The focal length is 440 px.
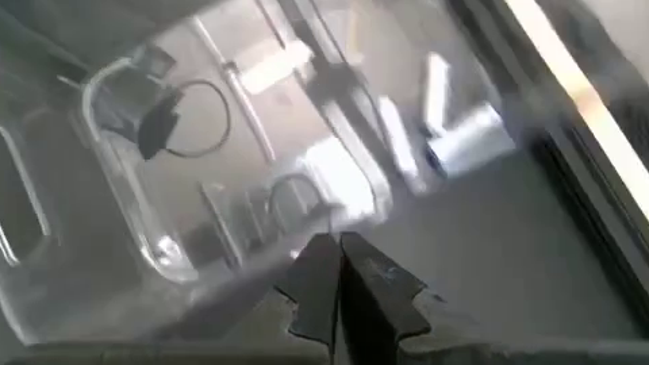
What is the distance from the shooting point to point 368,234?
253 mm

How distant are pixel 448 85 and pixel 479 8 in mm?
47

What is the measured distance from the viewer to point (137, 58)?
0.27 m

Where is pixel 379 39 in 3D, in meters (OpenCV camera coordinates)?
(0.032, -0.086, 0.266)

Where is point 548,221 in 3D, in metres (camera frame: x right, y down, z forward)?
(0.123, 0.021, 0.253)

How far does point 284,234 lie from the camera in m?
0.25

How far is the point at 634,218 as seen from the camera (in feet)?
0.78

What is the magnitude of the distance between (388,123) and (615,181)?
0.397 feet

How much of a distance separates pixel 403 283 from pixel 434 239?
181 millimetres

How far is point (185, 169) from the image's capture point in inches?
10.15

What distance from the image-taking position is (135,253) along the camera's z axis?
252mm

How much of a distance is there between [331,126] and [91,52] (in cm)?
16.1

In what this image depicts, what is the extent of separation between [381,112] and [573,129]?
0.10 m

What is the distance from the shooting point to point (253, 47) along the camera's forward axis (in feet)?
0.87

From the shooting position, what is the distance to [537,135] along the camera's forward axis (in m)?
0.25

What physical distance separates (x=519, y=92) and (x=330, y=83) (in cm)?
10.6

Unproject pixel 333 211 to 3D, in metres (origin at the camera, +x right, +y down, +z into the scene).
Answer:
(0.004, 0.017, 0.254)

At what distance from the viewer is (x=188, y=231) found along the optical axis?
25.4cm
